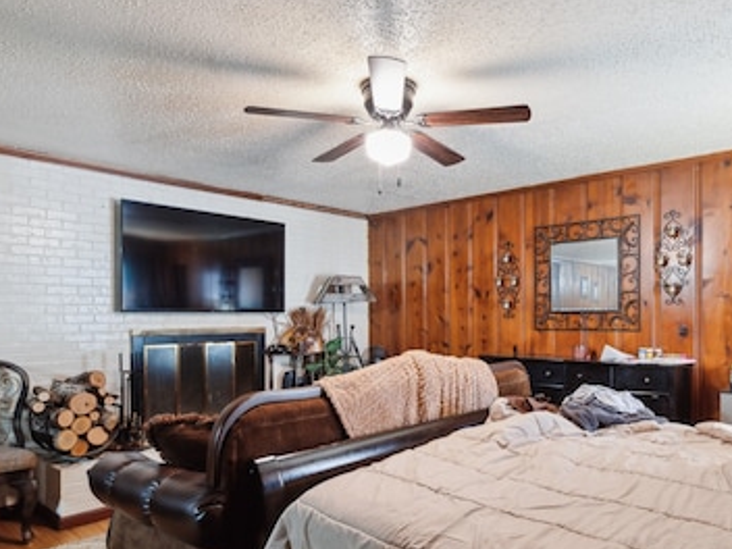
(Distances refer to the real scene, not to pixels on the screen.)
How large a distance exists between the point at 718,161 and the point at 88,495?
4.97m

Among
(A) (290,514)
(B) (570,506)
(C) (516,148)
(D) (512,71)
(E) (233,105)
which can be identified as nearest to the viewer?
(B) (570,506)

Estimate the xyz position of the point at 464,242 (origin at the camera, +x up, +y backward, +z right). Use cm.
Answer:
(30, -530, 102)

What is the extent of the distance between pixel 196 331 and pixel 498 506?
3.85 meters

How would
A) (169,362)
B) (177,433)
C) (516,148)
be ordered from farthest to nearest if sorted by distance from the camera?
(169,362) → (516,148) → (177,433)

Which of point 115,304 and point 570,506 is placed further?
point 115,304

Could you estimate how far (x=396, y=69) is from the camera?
7.66ft

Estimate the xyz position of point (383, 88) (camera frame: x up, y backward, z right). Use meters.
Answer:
(0.80, -2.40, 0.09)

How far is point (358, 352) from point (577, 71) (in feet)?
13.4

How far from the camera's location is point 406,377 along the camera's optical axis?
2318 mm

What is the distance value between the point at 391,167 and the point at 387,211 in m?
1.65

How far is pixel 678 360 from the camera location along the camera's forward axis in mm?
3603

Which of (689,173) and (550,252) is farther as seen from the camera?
(550,252)

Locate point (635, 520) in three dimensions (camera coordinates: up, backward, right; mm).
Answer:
(-636, -1253, 695)

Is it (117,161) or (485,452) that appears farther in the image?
(117,161)

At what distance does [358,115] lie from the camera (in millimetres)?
3228

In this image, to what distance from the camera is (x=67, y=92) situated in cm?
302

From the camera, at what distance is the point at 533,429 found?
2.16 m

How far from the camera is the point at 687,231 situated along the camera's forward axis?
152 inches

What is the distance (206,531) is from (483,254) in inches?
155

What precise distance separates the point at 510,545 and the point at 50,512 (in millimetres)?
3454

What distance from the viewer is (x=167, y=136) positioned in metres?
3.66

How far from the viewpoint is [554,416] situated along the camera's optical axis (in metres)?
2.31
